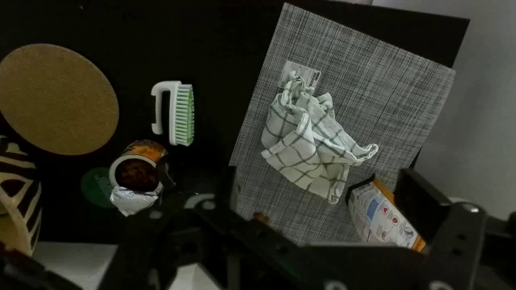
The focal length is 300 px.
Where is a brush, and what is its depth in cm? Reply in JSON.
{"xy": [184, 114], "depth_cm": 46.5}
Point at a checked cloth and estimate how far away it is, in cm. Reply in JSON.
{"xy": [310, 137], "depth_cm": 43.2}
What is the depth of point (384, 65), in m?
0.481
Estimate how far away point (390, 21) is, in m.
0.453
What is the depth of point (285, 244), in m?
0.087
